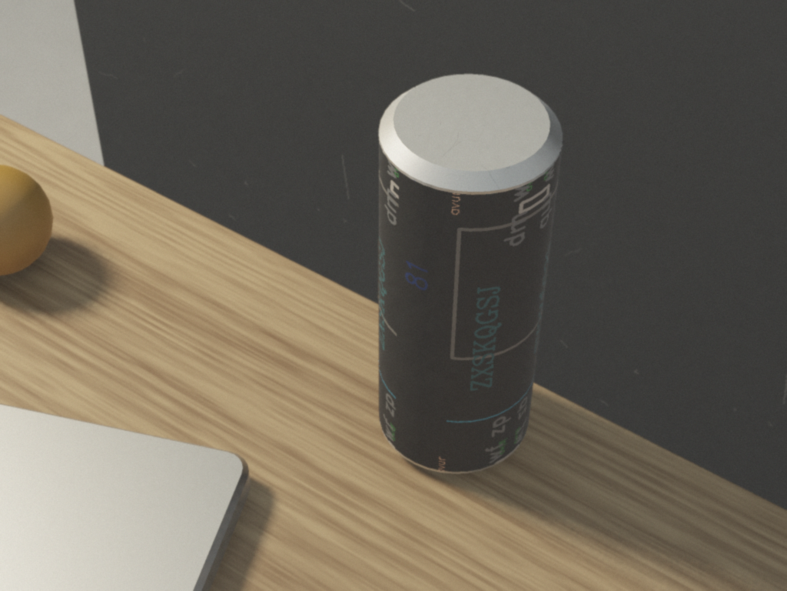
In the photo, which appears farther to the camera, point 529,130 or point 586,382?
point 586,382

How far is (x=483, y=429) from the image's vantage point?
0.450 m

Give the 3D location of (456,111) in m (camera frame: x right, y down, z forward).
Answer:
(0.018, -0.053, 0.394)

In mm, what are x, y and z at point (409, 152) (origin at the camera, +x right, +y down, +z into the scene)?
(4, -40, 382)

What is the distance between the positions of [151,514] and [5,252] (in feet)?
0.429

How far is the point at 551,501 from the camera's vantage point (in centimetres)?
46.2

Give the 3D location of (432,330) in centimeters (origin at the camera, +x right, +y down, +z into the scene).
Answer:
(1.2, 1.1, 41.7)

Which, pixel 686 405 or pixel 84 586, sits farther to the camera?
pixel 686 405

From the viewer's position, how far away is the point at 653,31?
790mm

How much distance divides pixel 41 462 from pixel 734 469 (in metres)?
0.634

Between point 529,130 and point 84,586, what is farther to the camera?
point 84,586

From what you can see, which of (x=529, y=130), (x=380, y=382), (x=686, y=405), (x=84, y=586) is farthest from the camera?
(x=686, y=405)

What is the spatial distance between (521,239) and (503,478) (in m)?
0.108

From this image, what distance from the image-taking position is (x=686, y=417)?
970 mm

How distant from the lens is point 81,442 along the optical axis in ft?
1.518

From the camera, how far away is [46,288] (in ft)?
1.744

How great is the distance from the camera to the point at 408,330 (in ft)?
1.390

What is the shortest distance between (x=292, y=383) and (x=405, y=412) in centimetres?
6.2

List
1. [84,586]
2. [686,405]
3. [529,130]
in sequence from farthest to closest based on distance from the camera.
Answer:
[686,405], [84,586], [529,130]

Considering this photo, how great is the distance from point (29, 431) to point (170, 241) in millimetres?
115

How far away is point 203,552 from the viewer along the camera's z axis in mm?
432

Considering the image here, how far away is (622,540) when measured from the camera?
451 millimetres

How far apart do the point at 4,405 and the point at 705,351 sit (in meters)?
0.564
